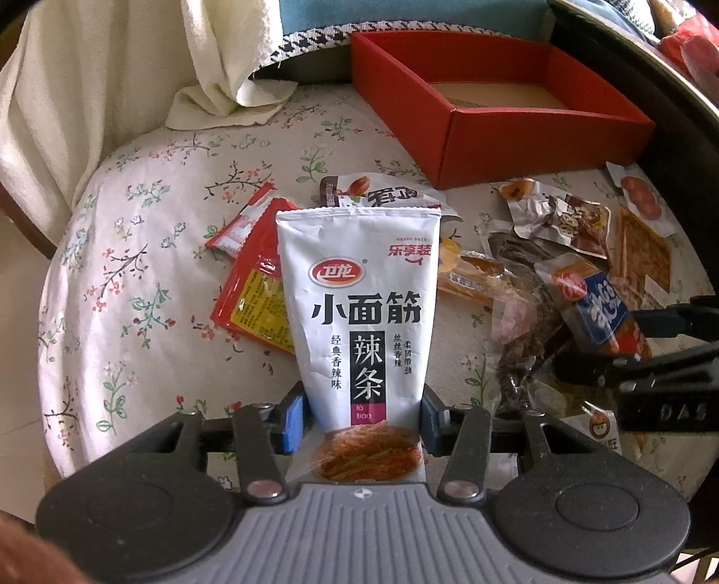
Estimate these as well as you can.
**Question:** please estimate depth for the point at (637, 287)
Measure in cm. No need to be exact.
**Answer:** about 20 cm

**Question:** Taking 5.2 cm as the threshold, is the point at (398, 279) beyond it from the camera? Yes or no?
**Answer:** yes

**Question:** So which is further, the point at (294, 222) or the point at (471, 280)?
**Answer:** the point at (471, 280)

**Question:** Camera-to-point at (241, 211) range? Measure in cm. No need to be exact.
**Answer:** about 21 cm

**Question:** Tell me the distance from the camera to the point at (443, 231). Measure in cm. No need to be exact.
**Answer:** about 21 cm

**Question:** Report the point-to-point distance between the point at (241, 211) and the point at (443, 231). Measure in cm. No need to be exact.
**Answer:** about 14 cm

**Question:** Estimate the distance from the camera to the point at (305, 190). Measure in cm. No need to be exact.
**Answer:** about 23 cm

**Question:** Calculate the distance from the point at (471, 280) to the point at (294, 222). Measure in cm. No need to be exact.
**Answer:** about 12 cm

